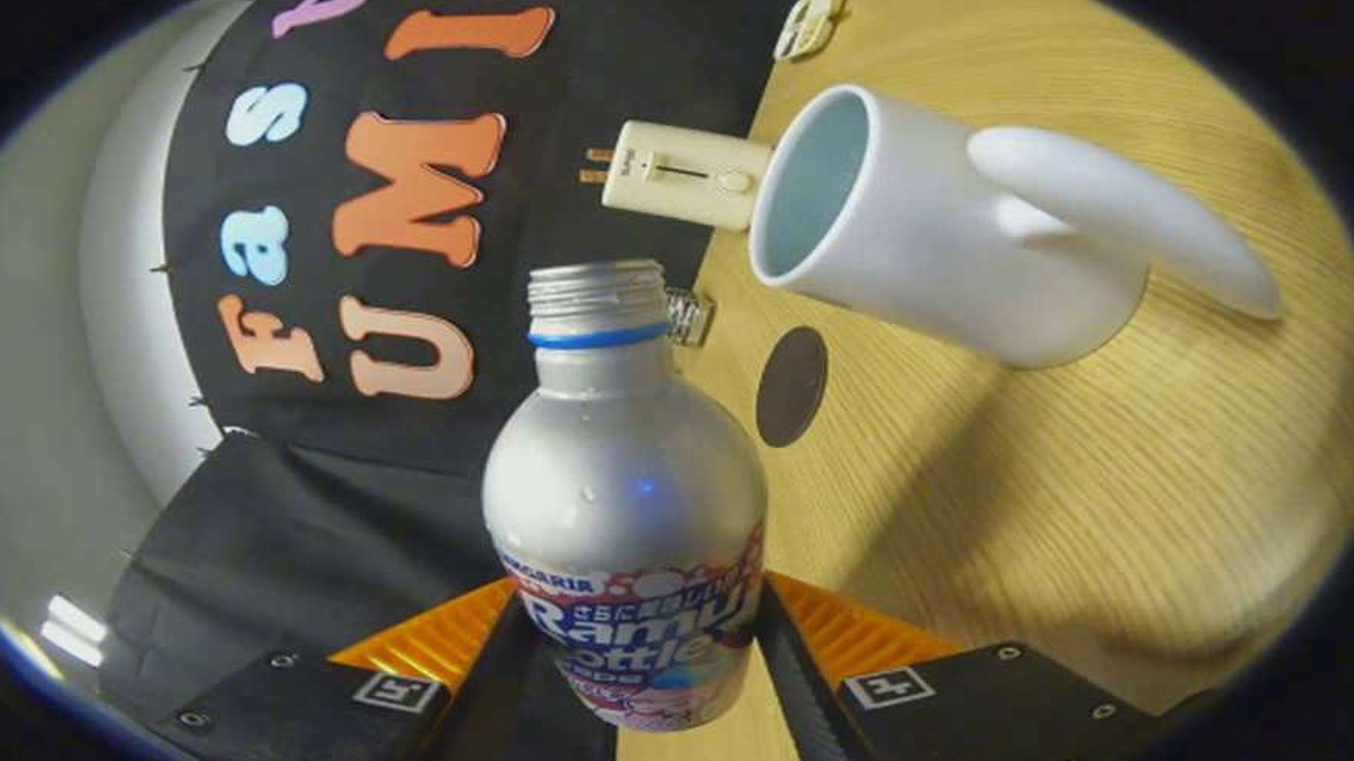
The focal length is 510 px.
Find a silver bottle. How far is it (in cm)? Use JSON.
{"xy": [625, 481], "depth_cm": 9.5}
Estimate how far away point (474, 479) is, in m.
1.346
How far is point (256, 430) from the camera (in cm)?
129.6
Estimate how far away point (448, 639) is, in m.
0.100
